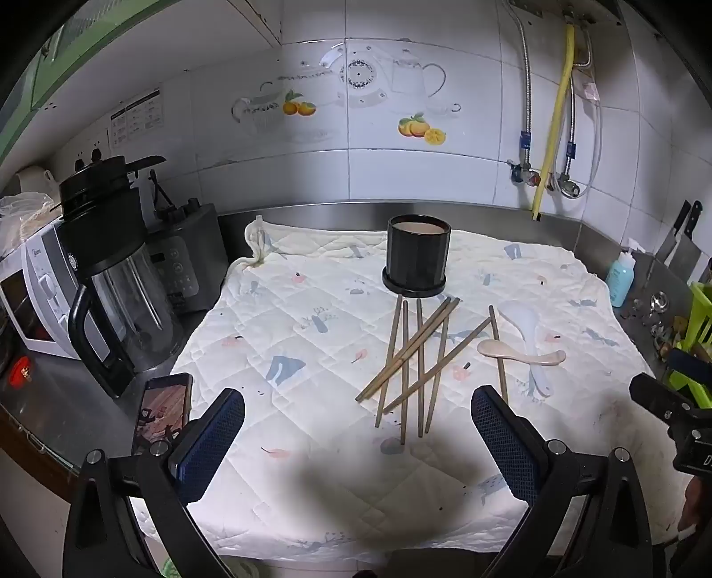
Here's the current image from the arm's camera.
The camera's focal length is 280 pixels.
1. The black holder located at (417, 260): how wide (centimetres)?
9.6 centimetres
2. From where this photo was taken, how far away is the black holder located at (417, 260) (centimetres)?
41.1 centimetres
